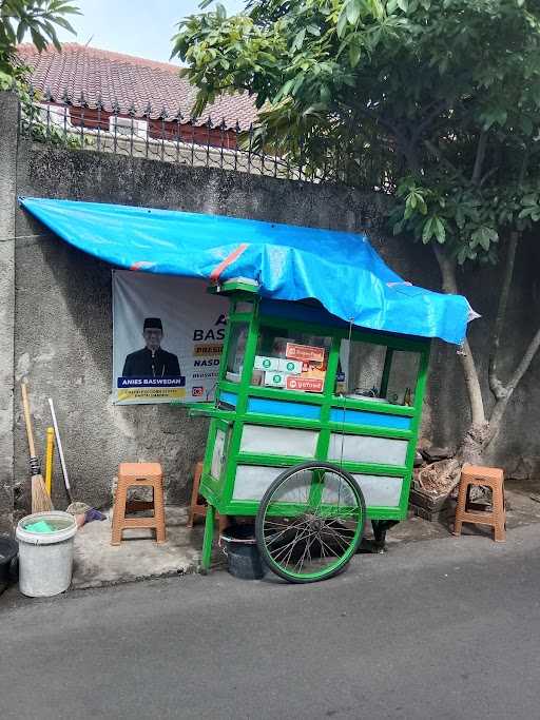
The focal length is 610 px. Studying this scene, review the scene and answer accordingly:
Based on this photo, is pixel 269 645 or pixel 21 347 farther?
pixel 21 347

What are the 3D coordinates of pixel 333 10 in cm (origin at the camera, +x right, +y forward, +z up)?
(51, 488, 282)

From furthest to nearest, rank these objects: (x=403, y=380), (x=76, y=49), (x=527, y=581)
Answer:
(x=76, y=49)
(x=403, y=380)
(x=527, y=581)

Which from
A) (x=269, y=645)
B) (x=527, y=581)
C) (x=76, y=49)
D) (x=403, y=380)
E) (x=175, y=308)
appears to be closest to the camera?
(x=269, y=645)

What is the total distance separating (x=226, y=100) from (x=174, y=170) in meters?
11.8

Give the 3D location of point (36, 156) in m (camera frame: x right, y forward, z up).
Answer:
(-1.87, 4.87, 1.63)

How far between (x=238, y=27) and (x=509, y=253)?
351 centimetres

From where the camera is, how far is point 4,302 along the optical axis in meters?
4.79

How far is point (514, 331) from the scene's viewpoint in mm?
7281

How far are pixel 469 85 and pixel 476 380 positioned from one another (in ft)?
9.05

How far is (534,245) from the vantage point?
23.7ft

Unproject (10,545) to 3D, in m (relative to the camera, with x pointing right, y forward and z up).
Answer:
(-1.81, 4.22, -1.29)

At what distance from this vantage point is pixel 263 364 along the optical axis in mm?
4230

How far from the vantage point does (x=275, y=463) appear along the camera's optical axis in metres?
4.28

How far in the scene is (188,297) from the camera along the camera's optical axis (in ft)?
18.1

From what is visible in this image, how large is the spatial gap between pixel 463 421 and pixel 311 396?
3355 mm

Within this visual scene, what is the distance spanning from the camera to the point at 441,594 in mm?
4172

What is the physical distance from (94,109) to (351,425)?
382 centimetres

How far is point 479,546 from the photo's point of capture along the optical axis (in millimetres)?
5156

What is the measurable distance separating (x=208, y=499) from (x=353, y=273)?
6.31 feet

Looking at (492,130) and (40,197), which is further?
(492,130)

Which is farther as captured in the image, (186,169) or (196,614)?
(186,169)

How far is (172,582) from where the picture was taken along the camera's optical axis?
422 centimetres
